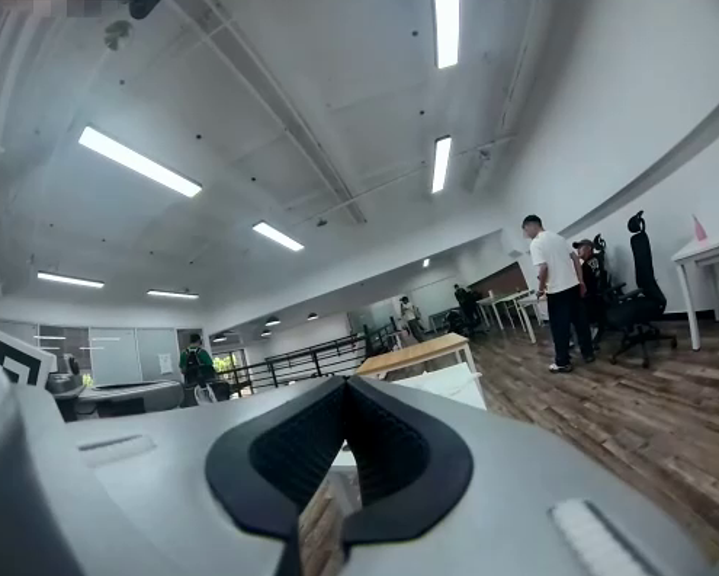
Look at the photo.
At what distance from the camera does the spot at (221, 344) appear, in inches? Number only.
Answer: 192.4
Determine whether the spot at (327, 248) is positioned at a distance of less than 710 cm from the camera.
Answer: Yep.
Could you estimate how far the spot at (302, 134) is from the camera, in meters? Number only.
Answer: 2.018
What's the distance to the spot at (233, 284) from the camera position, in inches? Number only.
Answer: 195.8
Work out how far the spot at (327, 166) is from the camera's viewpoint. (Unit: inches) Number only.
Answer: 103.3
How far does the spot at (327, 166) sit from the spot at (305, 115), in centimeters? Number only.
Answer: 83.6
